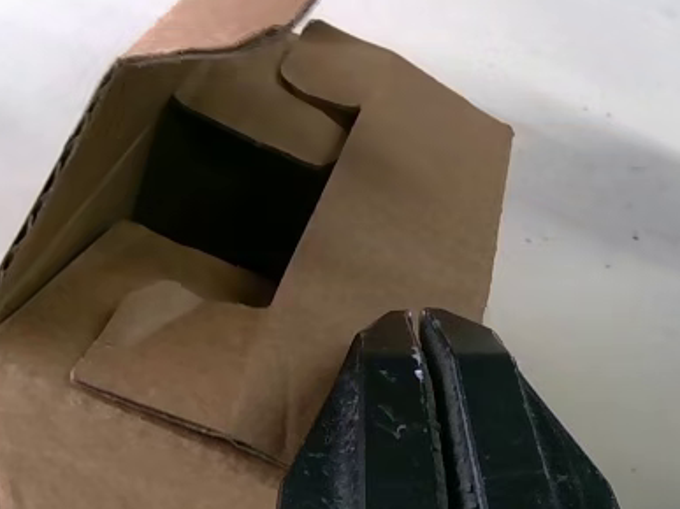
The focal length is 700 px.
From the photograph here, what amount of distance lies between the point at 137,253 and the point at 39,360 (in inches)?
0.91

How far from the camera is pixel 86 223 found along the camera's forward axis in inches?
3.95

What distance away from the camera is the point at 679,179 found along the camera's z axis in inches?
11.78

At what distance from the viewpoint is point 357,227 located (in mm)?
116

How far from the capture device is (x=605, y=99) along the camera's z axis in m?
0.330

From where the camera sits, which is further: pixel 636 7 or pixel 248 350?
pixel 636 7

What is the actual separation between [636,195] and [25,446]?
0.249 meters

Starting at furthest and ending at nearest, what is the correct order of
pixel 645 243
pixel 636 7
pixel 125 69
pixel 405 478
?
pixel 636 7
pixel 645 243
pixel 125 69
pixel 405 478

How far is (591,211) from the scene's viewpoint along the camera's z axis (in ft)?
0.845

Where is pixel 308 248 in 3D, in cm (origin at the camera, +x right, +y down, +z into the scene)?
(-0.5, -0.1, 10.7)

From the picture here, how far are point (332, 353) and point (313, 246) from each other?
0.020 metres

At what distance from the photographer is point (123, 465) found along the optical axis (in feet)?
0.302

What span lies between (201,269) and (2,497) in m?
0.051

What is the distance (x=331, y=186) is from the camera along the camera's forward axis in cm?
12.0

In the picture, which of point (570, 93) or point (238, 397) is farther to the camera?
point (570, 93)

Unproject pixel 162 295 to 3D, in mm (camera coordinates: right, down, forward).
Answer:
(-24, 6, 95)

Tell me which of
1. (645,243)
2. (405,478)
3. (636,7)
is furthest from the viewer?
(636,7)

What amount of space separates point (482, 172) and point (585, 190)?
0.475 ft

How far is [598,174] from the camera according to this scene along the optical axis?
10.93 inches

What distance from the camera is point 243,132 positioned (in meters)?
0.131

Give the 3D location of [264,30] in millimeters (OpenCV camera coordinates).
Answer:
(-9, -26, 82)

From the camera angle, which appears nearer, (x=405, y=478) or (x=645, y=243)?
(x=405, y=478)
